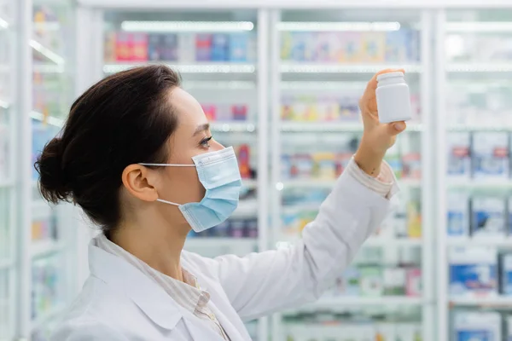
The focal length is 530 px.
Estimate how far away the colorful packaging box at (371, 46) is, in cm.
370.1
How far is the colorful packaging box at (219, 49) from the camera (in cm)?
375.0
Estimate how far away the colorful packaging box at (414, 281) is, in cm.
373.0
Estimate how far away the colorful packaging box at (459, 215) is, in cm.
366.2
